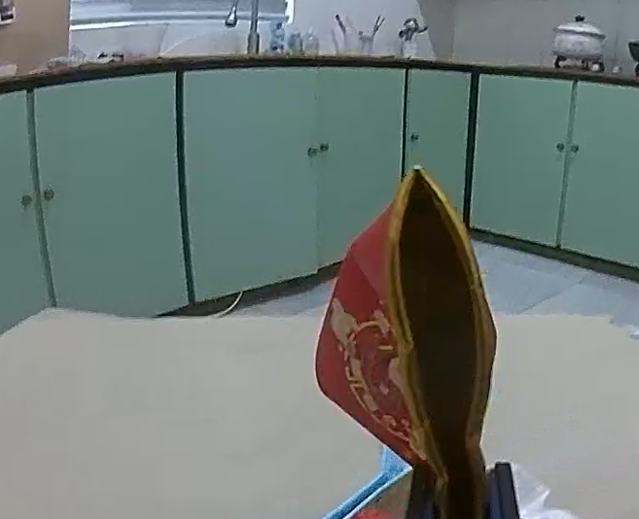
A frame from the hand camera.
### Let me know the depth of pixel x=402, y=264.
The depth is 0.097 meters.

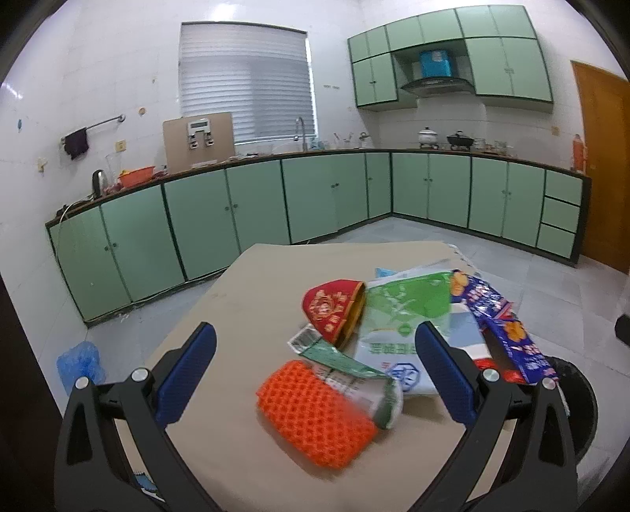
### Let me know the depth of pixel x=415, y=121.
The depth is 2.523 meters.

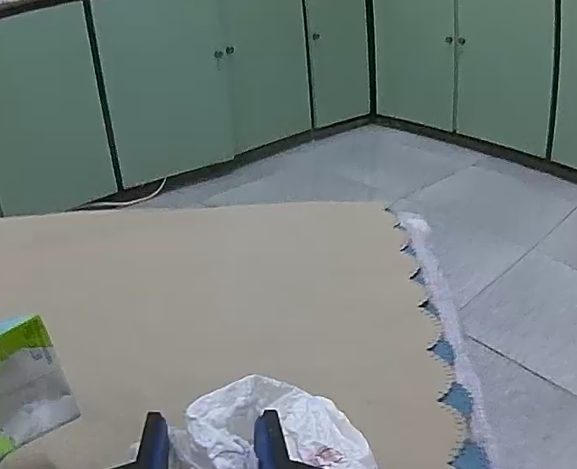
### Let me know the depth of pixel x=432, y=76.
The depth is 2.242 meters.

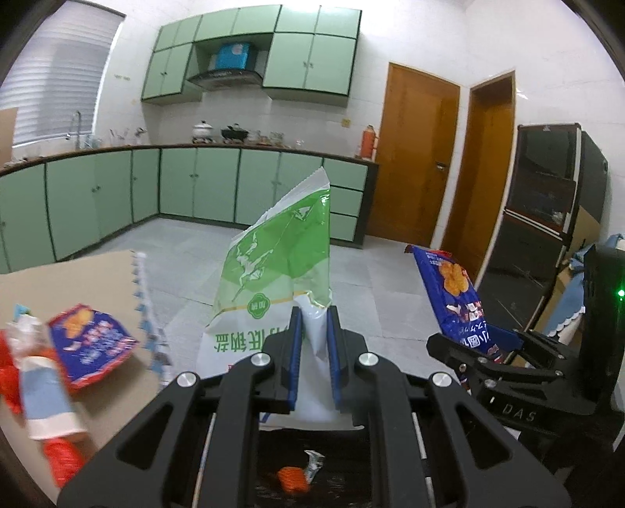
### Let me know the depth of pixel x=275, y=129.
The depth is 2.327 meters.

